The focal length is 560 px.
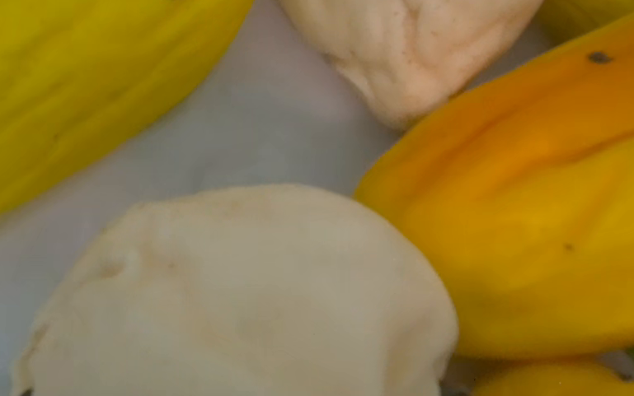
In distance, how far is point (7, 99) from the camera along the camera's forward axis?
10.3cm

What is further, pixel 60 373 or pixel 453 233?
pixel 453 233

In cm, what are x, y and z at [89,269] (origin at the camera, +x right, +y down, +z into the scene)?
(-3.6, 1.1, 8.6)

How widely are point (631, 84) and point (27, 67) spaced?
0.12 m

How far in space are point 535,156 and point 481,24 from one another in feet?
0.10

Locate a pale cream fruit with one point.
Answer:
[243, 306]

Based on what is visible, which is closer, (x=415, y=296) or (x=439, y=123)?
(x=415, y=296)

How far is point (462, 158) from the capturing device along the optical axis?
11.6 centimetres

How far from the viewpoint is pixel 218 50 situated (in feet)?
0.42

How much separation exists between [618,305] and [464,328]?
2.6 cm

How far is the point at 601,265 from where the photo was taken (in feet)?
0.36

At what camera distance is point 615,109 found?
112mm

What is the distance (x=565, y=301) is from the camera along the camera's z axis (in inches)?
4.45

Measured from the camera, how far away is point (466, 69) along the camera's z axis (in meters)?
0.13

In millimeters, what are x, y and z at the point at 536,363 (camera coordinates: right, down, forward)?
(40, 28, 122)

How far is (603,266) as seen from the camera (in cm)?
11.1

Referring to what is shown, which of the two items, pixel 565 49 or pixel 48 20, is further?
pixel 565 49
